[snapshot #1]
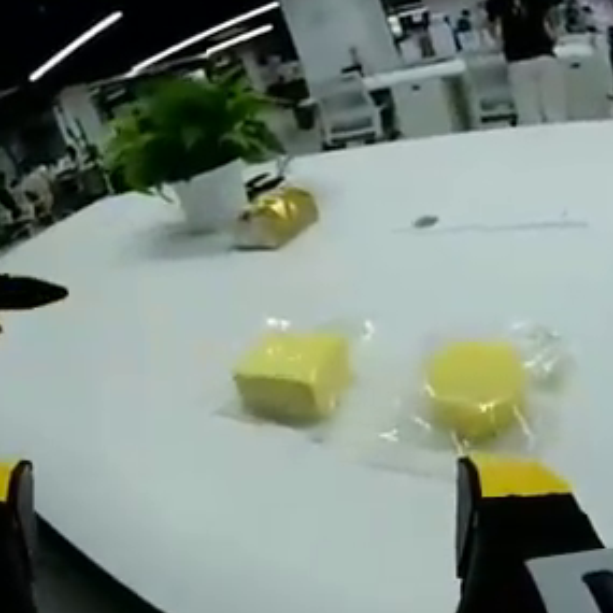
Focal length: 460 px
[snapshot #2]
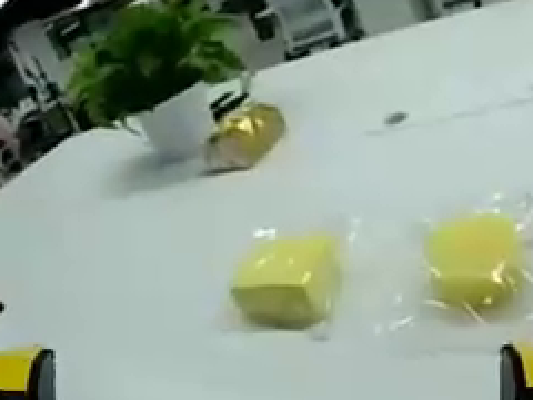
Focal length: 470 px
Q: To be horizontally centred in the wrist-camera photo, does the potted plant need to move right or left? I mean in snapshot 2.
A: Right.
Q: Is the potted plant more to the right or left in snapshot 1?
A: Left.
